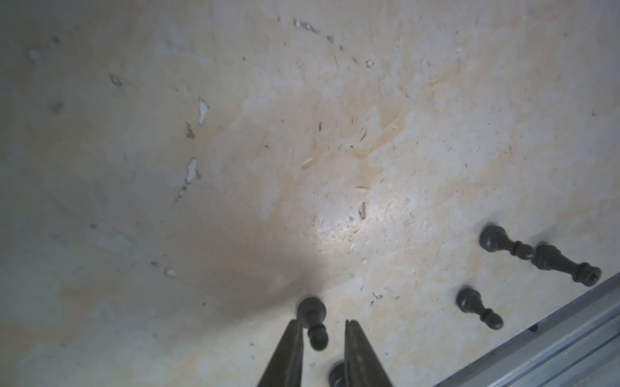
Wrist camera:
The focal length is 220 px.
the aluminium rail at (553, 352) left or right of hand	right
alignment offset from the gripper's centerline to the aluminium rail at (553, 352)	20.3 cm to the right / 10.2 cm down
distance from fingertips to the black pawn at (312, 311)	1.4 cm
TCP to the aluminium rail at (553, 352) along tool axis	4.7 cm
